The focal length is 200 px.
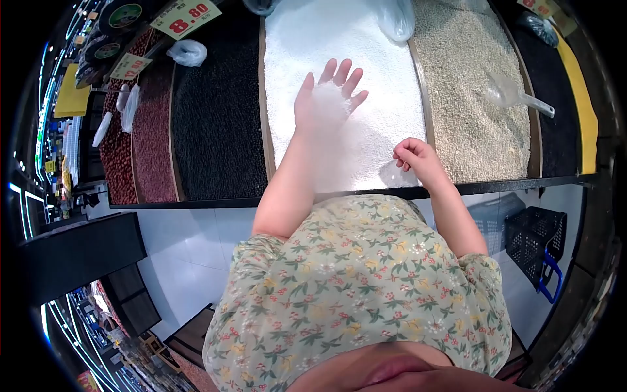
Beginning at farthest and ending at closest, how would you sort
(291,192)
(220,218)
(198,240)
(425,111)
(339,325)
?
1. (198,240)
2. (220,218)
3. (425,111)
4. (291,192)
5. (339,325)

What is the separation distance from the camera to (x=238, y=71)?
45.4cm

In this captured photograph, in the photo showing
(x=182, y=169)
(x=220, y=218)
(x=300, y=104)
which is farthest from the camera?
(x=220, y=218)

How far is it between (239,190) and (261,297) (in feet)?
1.424

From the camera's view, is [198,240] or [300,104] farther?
[198,240]

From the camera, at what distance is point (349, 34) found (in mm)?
374

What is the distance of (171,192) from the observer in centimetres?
67.0

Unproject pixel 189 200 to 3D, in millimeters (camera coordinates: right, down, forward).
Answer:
(-488, 36, 635)

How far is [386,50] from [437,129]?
0.772 feet

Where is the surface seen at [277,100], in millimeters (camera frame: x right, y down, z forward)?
(-112, -235, 477)

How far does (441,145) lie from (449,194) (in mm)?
197

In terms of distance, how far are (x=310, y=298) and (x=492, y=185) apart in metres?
0.542

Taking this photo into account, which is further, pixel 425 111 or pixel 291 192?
pixel 425 111

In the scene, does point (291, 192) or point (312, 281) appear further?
point (291, 192)

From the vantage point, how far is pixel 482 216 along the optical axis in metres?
1.186

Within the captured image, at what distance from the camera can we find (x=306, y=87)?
0.300 metres

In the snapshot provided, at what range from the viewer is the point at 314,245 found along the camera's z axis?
0.827 feet

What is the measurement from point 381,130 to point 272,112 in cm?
27.5

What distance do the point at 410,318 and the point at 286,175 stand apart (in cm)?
28.9

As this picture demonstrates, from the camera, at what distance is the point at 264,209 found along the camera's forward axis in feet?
1.152

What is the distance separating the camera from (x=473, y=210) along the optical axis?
1195 millimetres

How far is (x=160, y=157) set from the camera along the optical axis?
60.5 cm

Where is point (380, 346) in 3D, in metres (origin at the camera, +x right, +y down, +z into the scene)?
(0.052, 0.138, 0.132)
